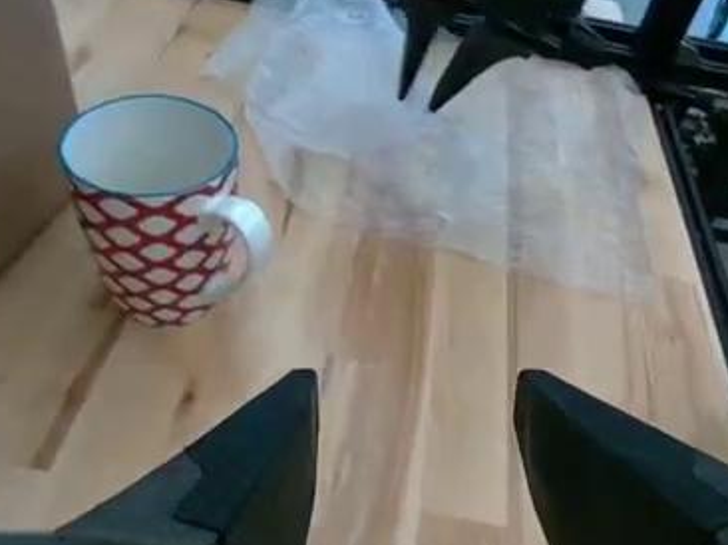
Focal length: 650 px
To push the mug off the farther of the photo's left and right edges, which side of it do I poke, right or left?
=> Left.
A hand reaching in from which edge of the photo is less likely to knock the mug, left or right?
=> Right.
